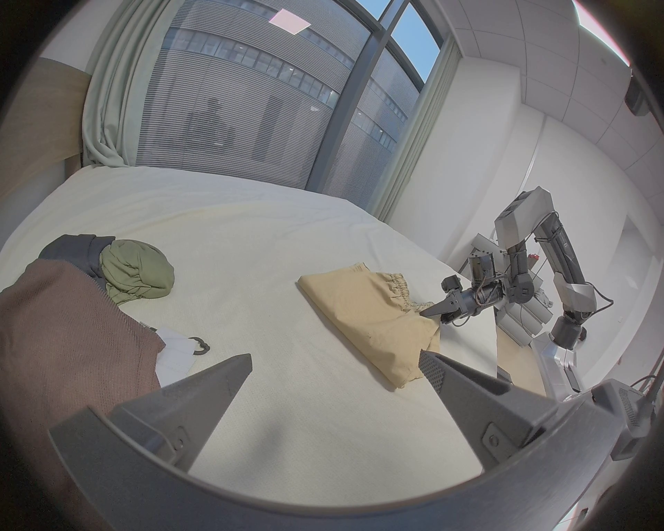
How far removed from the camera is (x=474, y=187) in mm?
1493

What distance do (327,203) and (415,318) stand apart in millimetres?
989

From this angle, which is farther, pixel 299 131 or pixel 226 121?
pixel 299 131

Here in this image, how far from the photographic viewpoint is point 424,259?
89.4 cm

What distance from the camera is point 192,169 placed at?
0.844m

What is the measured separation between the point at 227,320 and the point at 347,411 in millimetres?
193

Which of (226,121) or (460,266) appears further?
(460,266)

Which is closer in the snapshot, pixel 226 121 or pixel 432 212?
pixel 226 121

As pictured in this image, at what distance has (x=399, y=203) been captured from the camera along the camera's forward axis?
201.5 centimetres

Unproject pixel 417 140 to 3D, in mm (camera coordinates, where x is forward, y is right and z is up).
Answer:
(1559, 911, 1344)

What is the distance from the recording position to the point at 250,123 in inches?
35.57

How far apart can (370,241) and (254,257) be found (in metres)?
0.533

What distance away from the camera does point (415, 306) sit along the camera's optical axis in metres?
0.395

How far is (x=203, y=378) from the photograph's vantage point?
5.6 centimetres

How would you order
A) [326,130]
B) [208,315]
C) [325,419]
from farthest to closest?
[326,130] > [208,315] > [325,419]

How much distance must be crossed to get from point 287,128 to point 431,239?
1.803 meters

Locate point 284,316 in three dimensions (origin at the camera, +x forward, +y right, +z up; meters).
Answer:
(0.267, -0.073, -0.077)

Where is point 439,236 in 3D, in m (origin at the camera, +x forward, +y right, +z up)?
(1.828, 1.209, 0.331)

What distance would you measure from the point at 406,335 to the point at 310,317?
15.6 cm

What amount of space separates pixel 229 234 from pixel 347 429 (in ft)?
1.406

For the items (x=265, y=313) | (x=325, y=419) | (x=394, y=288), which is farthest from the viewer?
(x=394, y=288)

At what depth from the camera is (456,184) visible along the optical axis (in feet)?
5.238

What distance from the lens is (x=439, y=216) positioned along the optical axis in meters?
1.784
